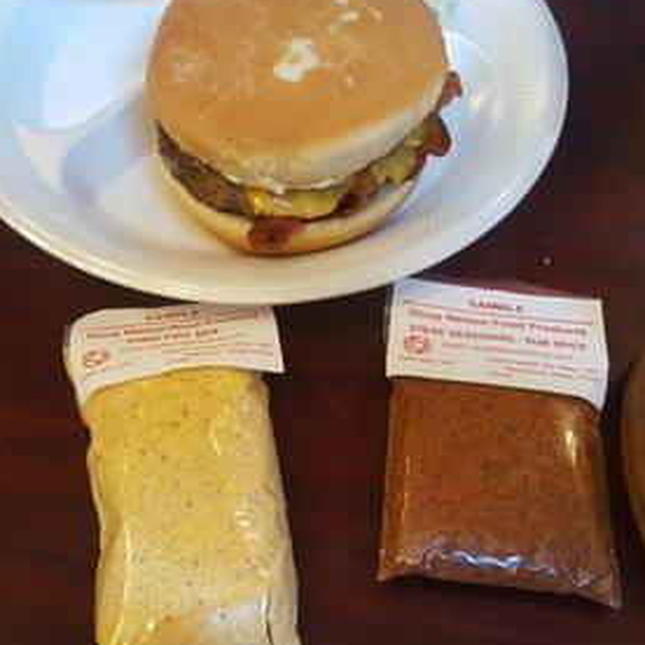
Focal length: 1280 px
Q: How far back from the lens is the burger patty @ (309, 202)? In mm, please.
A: 489 mm.
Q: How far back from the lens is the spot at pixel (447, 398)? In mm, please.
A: 443 mm.
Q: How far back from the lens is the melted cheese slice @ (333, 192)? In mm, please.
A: 491 mm.
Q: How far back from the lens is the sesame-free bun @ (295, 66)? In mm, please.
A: 481 mm.
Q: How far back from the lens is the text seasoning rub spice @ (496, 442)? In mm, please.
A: 429 mm.
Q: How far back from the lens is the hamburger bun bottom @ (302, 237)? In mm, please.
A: 495 mm.
